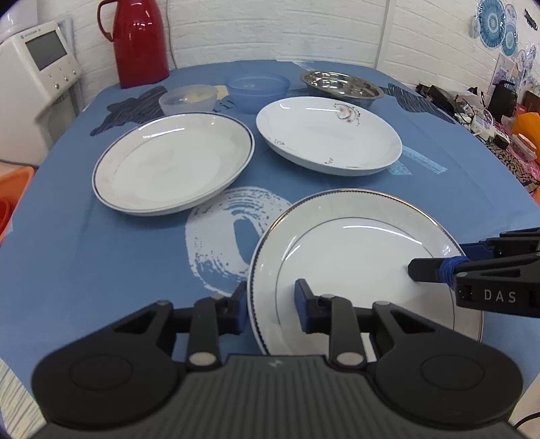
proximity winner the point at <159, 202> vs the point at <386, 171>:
point at <159, 202>
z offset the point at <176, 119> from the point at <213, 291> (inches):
4
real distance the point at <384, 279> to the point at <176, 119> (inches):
12
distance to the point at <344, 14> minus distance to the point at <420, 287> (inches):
16
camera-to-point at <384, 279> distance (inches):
7
